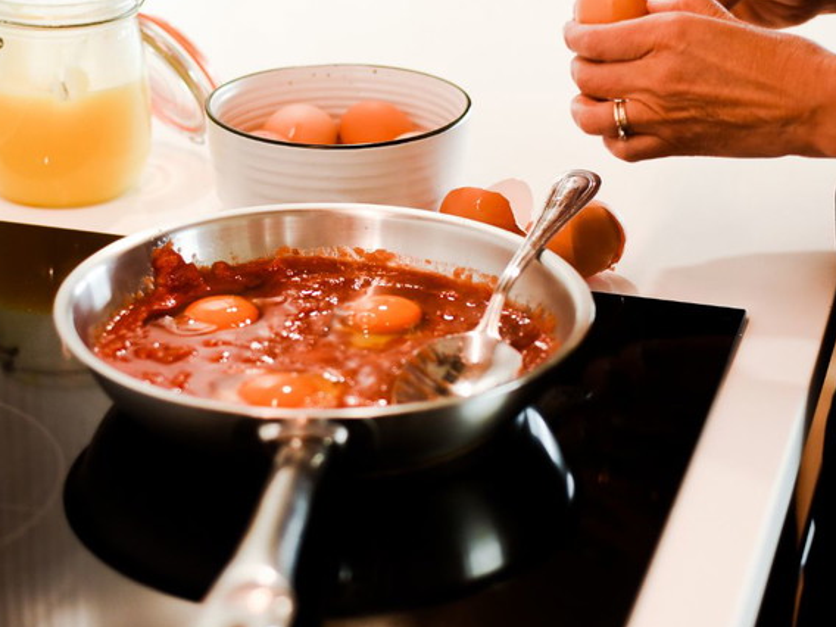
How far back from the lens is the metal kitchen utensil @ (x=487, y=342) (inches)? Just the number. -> 44.9
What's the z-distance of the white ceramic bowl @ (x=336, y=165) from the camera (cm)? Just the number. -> 130.9
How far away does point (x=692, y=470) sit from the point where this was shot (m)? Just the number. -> 1.119
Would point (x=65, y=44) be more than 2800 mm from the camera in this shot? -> Nope
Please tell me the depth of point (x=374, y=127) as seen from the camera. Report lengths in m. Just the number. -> 1.389
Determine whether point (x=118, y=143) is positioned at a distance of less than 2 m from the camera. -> Yep
